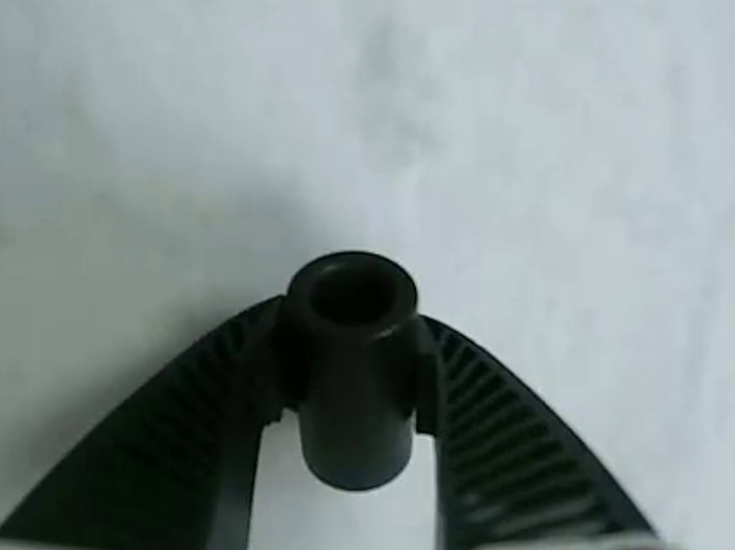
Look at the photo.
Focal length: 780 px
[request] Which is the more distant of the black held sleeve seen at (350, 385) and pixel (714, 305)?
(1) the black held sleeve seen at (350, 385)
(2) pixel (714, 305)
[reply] 2
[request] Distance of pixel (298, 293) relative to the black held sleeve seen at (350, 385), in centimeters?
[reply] 1.5 cm
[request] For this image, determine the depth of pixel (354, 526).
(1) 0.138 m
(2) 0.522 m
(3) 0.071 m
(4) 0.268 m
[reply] 1
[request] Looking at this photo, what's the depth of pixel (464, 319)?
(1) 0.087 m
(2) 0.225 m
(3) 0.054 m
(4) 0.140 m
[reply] 4
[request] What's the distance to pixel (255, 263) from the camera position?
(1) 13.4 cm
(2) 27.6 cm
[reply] 1
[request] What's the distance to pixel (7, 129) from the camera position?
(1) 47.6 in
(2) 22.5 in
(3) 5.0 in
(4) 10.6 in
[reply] 3
